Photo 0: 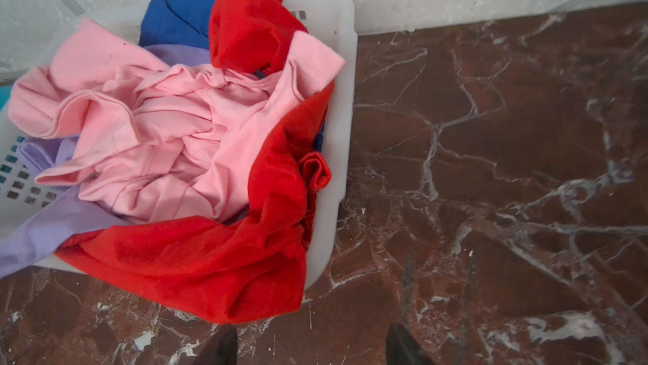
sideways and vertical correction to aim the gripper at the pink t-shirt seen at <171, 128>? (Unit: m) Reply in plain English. The offset is 0.111 m left and 0.029 m up.
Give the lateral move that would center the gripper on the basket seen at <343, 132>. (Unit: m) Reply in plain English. About 0.026 m right, I think.
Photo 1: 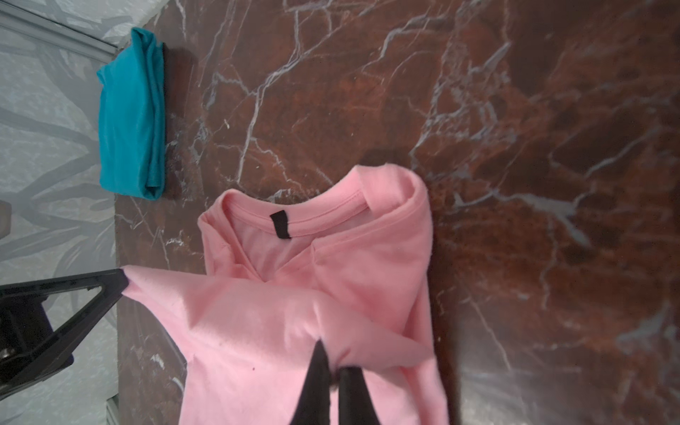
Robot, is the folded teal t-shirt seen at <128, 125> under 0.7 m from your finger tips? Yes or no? yes
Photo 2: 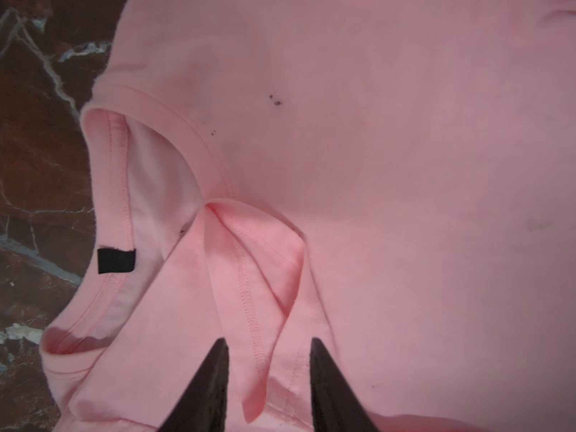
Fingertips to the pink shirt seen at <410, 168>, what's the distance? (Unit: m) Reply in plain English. Estimated at 0.127 m.
